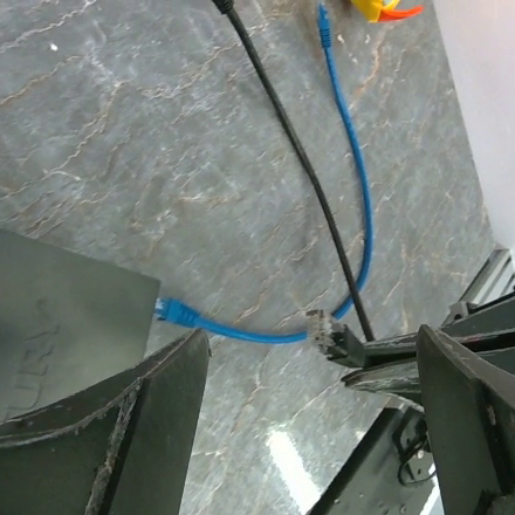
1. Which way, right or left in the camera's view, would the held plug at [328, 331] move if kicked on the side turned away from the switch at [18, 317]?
left
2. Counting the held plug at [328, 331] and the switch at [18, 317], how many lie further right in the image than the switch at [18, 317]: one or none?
one
